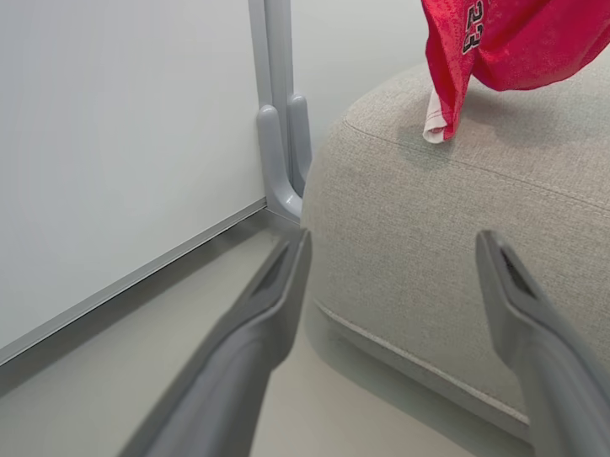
* **farther item, the point at 409,455 vs the point at 207,200:** point at 207,200
* **est. distance the point at 56,103 to the point at 409,455 (centimetres):** 51
* **the point at 56,103 vs the point at 408,182 nearer:** point at 408,182
